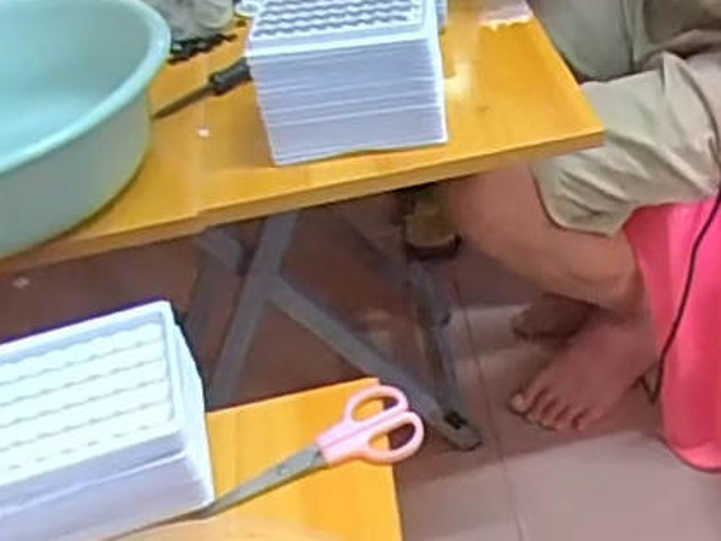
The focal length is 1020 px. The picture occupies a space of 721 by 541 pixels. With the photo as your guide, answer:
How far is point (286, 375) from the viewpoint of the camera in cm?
131.6

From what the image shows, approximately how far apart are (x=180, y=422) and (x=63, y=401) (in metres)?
0.067

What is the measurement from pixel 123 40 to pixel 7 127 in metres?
0.113

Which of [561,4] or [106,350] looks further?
[561,4]

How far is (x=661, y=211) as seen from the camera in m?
0.939

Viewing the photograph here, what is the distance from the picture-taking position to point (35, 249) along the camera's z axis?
0.720m

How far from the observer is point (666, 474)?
109.3cm

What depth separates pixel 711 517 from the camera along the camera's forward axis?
1.040 m

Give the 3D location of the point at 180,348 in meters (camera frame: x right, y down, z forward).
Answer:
(-0.093, 0.040, 0.557)

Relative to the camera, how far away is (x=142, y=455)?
485 millimetres

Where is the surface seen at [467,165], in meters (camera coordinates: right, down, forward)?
(0.079, -0.077, 0.736)

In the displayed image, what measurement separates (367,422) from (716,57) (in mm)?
532

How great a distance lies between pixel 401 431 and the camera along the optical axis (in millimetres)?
535

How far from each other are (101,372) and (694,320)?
688 mm

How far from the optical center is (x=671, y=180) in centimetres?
89.3

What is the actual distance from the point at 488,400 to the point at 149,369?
70.0 cm

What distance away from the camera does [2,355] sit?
0.548 metres

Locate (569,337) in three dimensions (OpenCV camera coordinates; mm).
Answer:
(259, 83, 1240)

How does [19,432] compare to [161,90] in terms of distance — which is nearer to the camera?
[19,432]

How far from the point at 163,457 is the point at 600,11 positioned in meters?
0.744

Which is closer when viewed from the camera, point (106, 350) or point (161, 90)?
point (106, 350)
